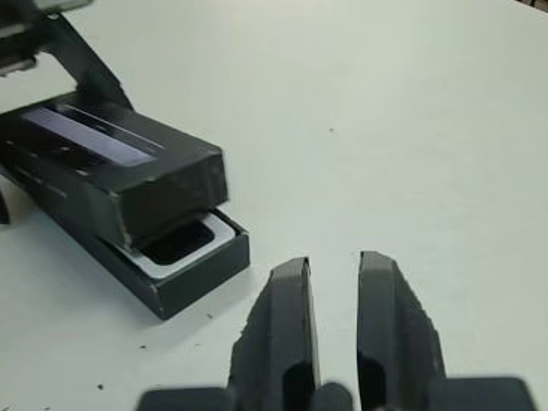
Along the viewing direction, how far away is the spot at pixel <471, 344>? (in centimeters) About 18.1 cm from the camera.
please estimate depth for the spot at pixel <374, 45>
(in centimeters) Maybe 42.7 cm.
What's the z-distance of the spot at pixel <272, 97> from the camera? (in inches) It's about 13.5 in away.
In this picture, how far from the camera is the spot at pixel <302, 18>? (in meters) 0.464 m, roughly.
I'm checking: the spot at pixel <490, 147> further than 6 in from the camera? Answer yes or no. yes
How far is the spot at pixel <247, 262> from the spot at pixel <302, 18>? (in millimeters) Straight line: 327 mm.
